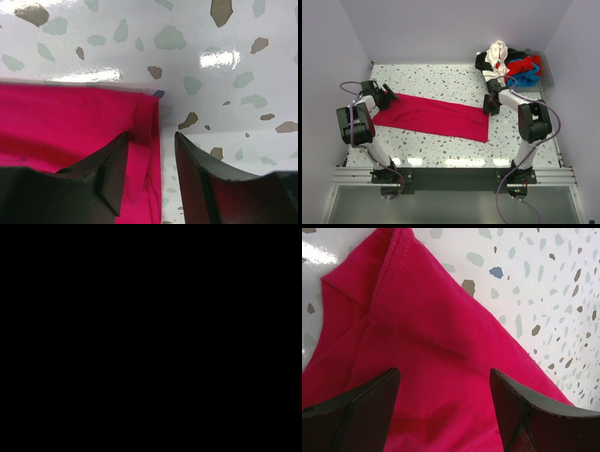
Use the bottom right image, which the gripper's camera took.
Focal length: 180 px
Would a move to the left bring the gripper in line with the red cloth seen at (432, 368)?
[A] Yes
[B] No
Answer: A
